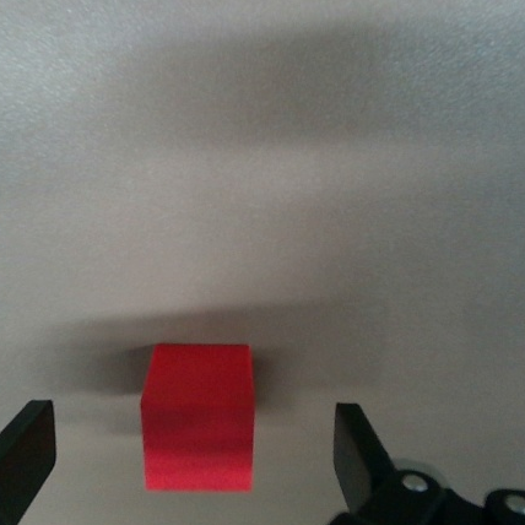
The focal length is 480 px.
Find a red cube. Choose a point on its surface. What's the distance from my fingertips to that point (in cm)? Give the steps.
Where the fingertips would meet: pixel (195, 432), depth ≈ 16.4 cm
Red cube: pixel (199, 394), depth ≈ 13.8 cm
Forward = object depth − fingertip depth = 13.8 − 16.4 = -2.6 cm
Right of the fingertips ≈ 0.3 cm
Down from the fingertips ≈ -2.1 cm
Straight-line distance = √(forward² + right² + down²) = √((-2.6)² + 0.3² + (-2.1)²) = 3.4 cm
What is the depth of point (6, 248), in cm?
14.9
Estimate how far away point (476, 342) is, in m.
0.16
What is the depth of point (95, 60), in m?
0.13
